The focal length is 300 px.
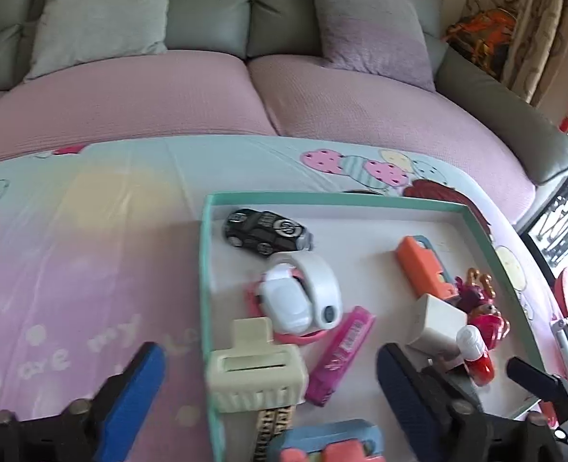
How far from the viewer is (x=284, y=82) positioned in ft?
1.96

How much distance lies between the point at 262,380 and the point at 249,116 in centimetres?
42.1

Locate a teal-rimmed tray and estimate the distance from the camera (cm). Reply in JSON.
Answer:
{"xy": [205, 301], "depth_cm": 17.8}

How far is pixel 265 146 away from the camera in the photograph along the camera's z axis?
361 millimetres

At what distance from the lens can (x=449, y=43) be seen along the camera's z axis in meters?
1.01

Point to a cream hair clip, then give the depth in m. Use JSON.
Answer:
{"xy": [252, 376], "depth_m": 0.136}

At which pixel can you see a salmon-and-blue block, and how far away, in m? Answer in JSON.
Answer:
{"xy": [329, 457], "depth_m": 0.122}

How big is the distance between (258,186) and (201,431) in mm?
229

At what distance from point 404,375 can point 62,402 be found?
0.20 meters

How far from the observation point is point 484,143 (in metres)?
0.62

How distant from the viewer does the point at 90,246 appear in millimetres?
216

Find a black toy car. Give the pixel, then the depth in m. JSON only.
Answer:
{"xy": [267, 230], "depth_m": 0.225}

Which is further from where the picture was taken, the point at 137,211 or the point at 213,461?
the point at 137,211

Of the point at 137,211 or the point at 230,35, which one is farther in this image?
the point at 230,35

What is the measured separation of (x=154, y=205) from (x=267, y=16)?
0.81m

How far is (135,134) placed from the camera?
1.203 ft

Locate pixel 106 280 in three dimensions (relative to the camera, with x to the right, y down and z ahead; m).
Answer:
(-0.139, 0.035, 0.200)

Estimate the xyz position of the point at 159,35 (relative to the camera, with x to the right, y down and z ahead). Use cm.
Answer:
(-31.1, -53.0, 60.9)

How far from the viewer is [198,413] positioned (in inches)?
6.03

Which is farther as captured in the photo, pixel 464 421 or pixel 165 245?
pixel 165 245

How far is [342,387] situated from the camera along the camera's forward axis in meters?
0.18
